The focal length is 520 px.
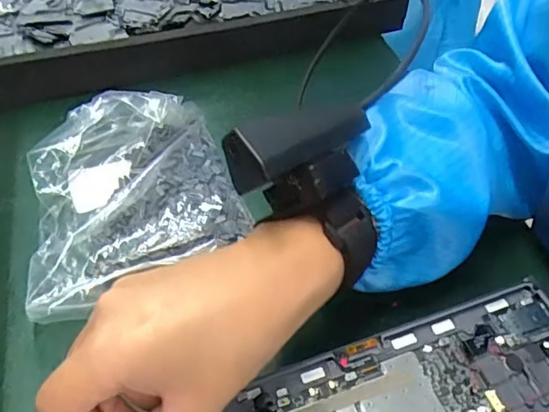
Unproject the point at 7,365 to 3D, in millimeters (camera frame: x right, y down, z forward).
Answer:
(-155, 92, 304)

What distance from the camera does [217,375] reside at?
8.60 inches

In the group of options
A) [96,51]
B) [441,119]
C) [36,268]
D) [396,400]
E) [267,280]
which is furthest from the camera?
[96,51]

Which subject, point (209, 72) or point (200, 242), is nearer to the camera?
point (200, 242)

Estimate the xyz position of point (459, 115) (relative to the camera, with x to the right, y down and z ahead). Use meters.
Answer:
(0.105, -0.051, 0.296)

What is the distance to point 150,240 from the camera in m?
0.35

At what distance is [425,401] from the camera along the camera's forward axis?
26.7 cm

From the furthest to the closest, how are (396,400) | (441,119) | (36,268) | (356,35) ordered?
(356,35) > (36,268) > (441,119) > (396,400)

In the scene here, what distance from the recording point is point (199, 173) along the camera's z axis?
1.285 ft

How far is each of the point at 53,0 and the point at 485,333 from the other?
0.49 metres

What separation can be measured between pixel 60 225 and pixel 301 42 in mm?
275

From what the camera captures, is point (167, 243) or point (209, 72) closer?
point (167, 243)

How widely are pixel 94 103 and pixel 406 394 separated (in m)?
0.29

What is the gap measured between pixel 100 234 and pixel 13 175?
100mm

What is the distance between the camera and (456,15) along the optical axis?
0.80 m

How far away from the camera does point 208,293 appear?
225 millimetres

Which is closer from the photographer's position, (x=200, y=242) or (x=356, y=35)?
(x=200, y=242)

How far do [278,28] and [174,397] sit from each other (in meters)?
0.37

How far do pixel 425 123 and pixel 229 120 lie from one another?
20.4 centimetres

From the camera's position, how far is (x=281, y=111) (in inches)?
18.94

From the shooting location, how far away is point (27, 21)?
48.3 centimetres

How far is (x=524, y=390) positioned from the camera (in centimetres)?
27.2

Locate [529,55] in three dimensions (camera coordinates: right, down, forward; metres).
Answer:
(0.144, -0.085, 0.295)
